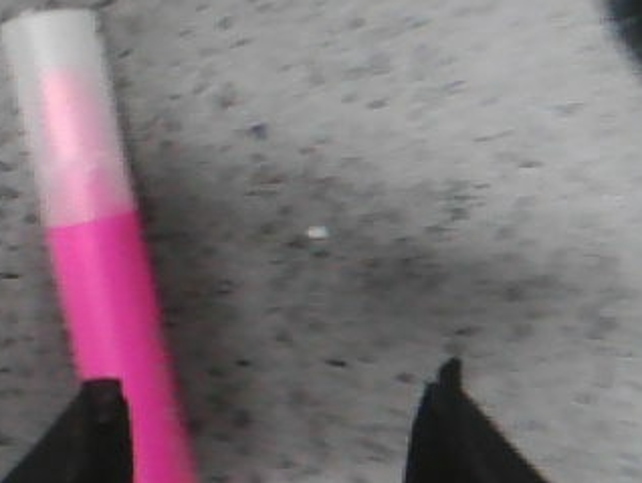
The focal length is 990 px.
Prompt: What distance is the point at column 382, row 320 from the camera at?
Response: Approximately 0.195 m.

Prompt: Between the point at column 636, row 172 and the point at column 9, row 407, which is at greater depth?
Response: The point at column 636, row 172.

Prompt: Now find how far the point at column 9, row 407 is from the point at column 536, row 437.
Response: Approximately 0.104 m.

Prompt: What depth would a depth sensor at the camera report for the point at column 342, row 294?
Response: Approximately 0.192 m.

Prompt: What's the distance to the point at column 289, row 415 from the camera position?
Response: Approximately 0.191 m.

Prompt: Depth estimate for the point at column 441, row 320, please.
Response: Approximately 0.199 m.

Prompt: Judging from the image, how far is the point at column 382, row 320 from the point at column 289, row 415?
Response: Approximately 0.025 m.

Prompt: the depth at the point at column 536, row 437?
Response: Approximately 0.208 m.

